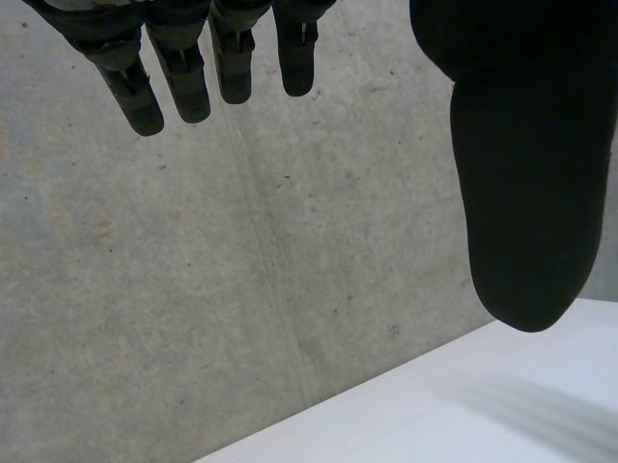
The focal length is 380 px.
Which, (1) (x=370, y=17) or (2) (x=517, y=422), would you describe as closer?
(2) (x=517, y=422)

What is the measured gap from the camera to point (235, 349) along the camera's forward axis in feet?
2.178

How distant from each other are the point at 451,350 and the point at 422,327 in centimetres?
7.2

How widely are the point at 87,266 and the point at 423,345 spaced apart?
65.2cm

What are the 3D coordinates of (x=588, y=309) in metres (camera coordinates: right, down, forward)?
(0.583, 0.156, 0.786)

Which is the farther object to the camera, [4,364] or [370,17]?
[370,17]

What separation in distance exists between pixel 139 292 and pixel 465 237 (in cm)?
68.0

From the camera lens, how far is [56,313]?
57.5cm

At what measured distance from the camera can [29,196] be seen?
0.570 metres

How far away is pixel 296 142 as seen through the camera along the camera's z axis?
724 mm

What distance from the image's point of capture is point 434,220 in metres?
0.825

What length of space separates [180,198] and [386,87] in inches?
19.08

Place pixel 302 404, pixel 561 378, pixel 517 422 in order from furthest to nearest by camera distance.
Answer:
pixel 302 404
pixel 561 378
pixel 517 422

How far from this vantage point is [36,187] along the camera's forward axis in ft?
1.882

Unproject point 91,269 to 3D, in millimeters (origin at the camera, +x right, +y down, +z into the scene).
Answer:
(-345, 55, 594)

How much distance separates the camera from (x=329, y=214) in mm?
740

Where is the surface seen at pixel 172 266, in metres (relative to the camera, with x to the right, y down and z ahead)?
(-0.231, 0.054, 0.636)

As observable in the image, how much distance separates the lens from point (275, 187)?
0.705m

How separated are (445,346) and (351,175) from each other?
41.3 cm

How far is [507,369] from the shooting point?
0.642 meters

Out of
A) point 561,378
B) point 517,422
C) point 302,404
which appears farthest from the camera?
point 302,404

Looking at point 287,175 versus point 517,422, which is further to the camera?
point 287,175

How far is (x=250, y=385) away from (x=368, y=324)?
10.00 inches
